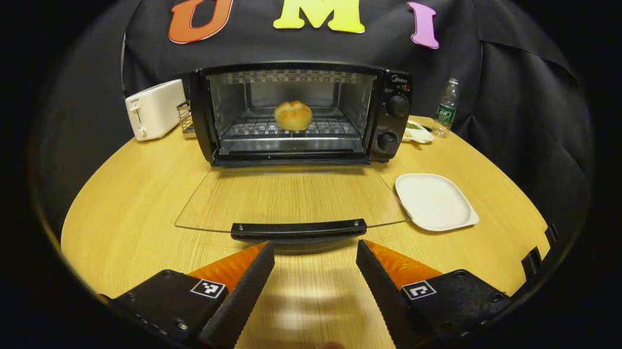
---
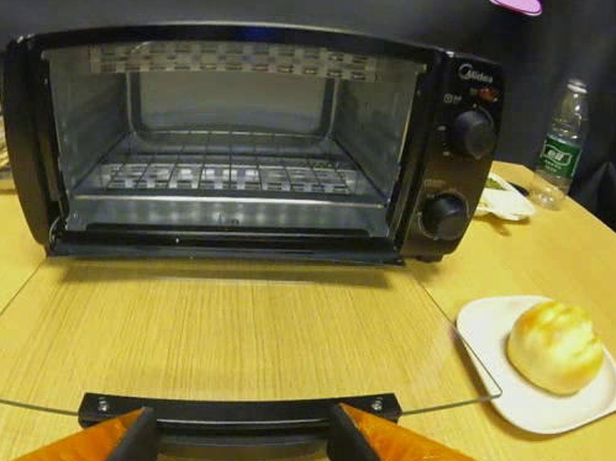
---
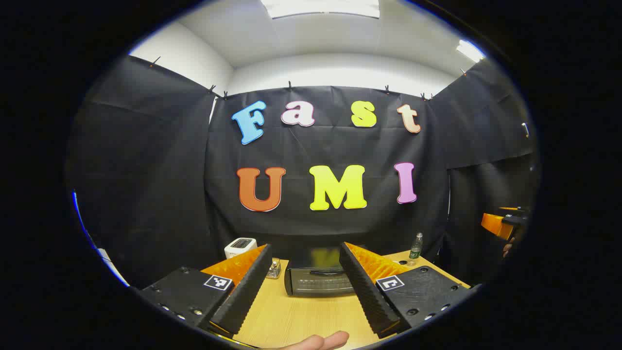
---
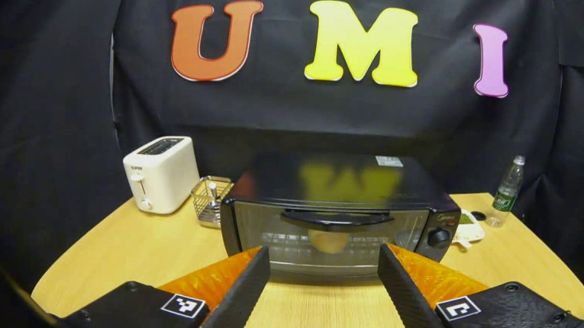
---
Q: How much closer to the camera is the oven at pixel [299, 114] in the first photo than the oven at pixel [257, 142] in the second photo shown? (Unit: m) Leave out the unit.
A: 0.120
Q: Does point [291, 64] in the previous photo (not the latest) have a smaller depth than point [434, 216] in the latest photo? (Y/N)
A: N
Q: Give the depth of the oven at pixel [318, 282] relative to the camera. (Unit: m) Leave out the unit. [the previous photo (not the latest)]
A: 0.402
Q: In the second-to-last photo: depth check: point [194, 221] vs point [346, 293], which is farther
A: point [194, 221]
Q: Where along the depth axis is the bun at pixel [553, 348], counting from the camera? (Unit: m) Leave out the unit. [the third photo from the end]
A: 0.198
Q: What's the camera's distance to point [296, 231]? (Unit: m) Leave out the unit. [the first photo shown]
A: 0.171
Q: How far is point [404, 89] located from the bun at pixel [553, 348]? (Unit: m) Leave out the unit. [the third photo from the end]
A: 0.212
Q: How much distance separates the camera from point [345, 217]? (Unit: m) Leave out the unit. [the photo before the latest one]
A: 0.817
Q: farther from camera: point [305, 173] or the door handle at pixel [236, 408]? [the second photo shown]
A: point [305, 173]
